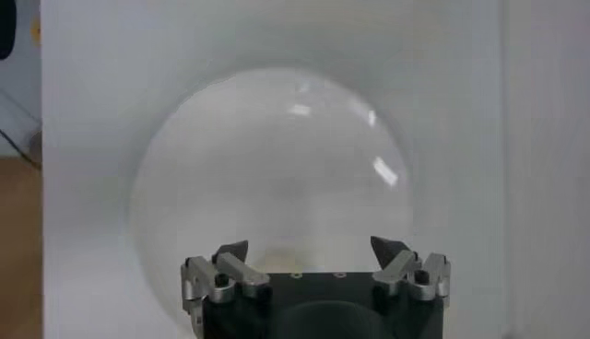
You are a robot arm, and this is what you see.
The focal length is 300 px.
What depth would a depth sensor at the camera report for the surface at [121, 116]? -> 30.7 centimetres
Can you tell how far the plate at [266, 167] is from the camera? -> 34.6 centimetres
Please estimate how far the surface at [121, 116] lies from the plate at [266, 167]. -> 15.8 centimetres
How far is the surface at [467, 231] beyond the surface at [326, 181] as seen from the camera? -> 6.5 centimetres
Say how far the surface at [326, 181] is from the surface at [430, 166]. -> 15.7 centimetres
Do you think the surface at [430, 166] or the surface at [93, 29] is closer to the camera? -> the surface at [93, 29]
distance camera the surface at [339, 204] -> 37.2 centimetres
The surface at [177, 112] is how far from the camera? -> 30.5 centimetres
